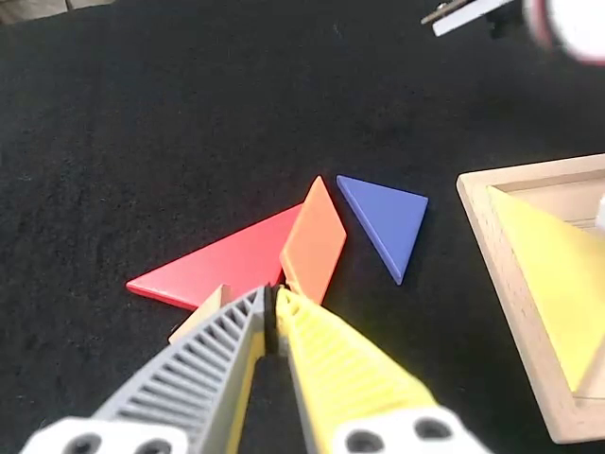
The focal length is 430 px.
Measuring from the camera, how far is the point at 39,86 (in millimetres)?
291

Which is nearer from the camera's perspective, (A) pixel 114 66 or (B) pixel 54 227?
(B) pixel 54 227

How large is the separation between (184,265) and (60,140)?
12.6 centimetres

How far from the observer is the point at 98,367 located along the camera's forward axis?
0.601 feet

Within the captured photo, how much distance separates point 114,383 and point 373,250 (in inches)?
4.96

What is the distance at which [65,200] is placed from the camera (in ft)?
0.77

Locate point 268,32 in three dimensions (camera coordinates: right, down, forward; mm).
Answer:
(-16, -131, 299)

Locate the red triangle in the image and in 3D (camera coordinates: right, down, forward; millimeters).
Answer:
(222, 267), at (-33, 21, 202)

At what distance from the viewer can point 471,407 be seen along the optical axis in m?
0.16

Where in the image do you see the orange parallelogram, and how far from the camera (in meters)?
[315,241], 0.195 meters

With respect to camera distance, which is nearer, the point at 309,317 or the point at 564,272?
the point at 309,317

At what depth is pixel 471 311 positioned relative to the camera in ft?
0.59

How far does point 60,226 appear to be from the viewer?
0.23 metres

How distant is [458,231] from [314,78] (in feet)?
0.43

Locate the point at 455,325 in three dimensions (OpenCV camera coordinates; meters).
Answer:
(0.067, 0.043, 0.178)

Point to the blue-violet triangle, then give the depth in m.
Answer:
[386, 219], 0.207 m

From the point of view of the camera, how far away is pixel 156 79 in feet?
0.93

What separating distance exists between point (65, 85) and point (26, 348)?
0.18 meters

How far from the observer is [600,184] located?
8.12 inches
